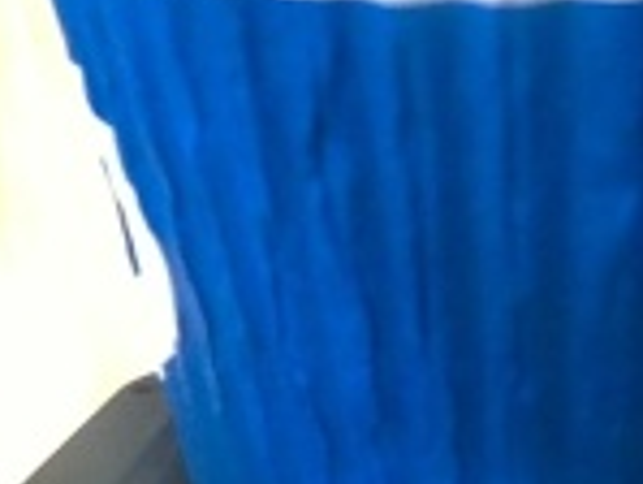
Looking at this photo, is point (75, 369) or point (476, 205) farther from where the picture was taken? point (75, 369)
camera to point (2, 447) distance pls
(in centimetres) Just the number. 22.0
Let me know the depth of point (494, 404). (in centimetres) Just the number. 5.0
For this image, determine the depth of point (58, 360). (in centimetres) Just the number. 22.9
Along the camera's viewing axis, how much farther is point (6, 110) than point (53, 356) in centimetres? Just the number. 4.8
